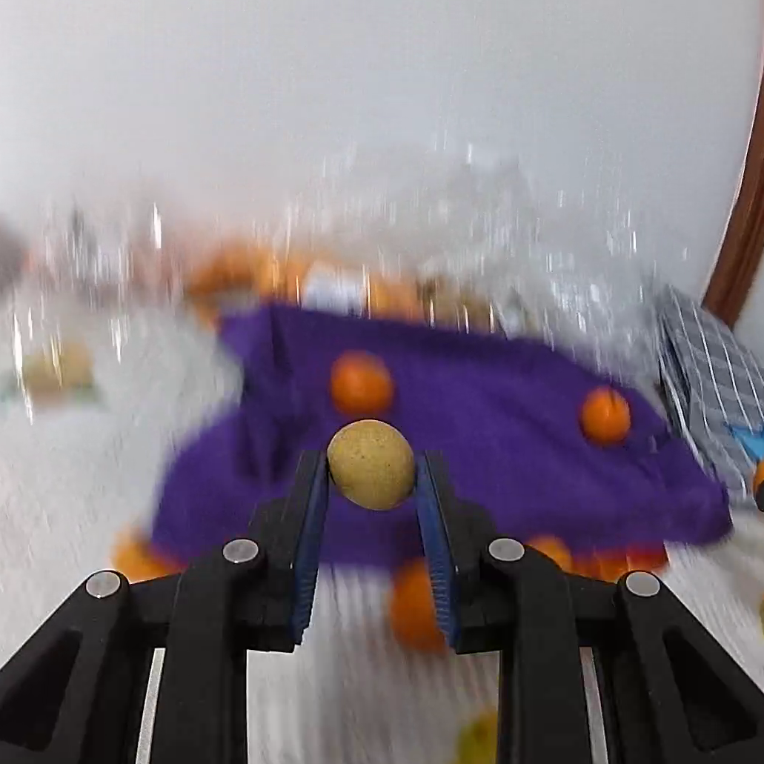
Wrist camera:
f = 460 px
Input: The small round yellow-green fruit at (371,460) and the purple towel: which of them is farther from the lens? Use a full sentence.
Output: For the small round yellow-green fruit at (371,460) versus the purple towel, the deeper object is the purple towel.
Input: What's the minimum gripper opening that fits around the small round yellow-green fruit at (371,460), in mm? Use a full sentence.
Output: The real-world width of the small round yellow-green fruit at (371,460) is close to 22 millimetres.
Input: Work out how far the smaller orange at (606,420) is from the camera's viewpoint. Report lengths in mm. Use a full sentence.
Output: The smaller orange at (606,420) has a depth from the camera of 322 millimetres.
